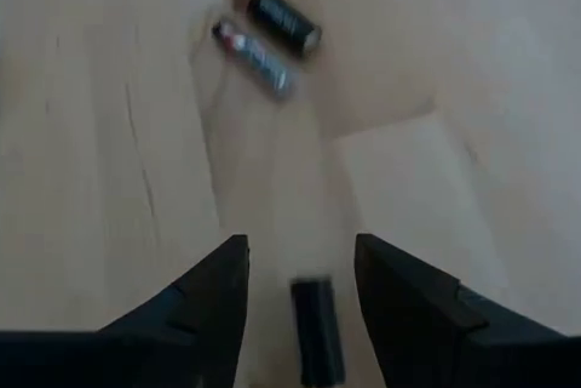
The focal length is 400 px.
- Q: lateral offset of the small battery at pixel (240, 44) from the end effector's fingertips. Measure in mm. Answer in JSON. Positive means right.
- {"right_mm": -19}
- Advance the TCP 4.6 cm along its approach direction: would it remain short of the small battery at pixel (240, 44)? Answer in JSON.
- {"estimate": true}
